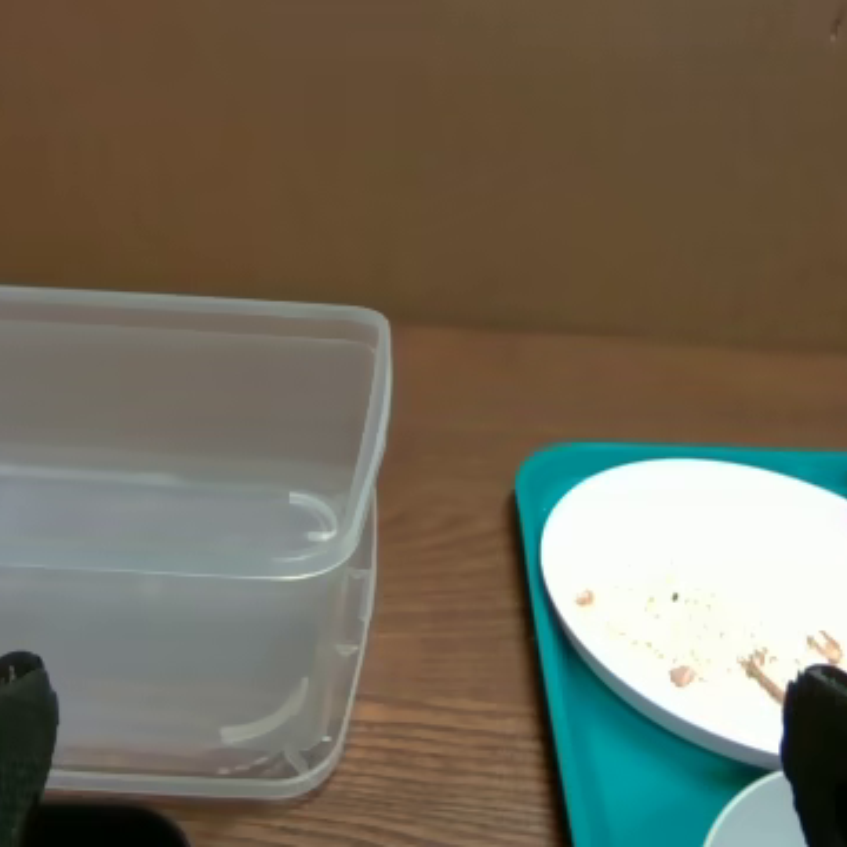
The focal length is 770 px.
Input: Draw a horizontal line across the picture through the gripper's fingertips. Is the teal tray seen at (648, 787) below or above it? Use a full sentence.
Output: In the picture, the teal tray seen at (648, 787) is below the gripper's fingertips.
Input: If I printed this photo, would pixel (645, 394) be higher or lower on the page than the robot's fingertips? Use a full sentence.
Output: In the photo, pixel (645, 394) appears higher than the robot's fingertips.
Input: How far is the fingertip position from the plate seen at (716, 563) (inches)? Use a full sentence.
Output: The plate seen at (716, 563) lies roughly 12 in from the fingertips.
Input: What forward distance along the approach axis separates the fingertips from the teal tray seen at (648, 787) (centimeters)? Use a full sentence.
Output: The teal tray seen at (648, 787) lies ahead of the gripper tips, along the gripper axis, by 11 cm.
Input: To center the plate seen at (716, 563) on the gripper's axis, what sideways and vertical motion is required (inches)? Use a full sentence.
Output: The sideways and vertical offset from the gripper's axis to the plate seen at (716, 563) is 6 in to the right and 6 in down.
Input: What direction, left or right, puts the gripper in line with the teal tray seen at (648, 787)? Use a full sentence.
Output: To line up with the teal tray seen at (648, 787), the gripper must shift right.
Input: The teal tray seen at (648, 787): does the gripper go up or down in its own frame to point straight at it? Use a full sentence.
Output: In the tool frame, the vertical direction toward the teal tray seen at (648, 787) is down.
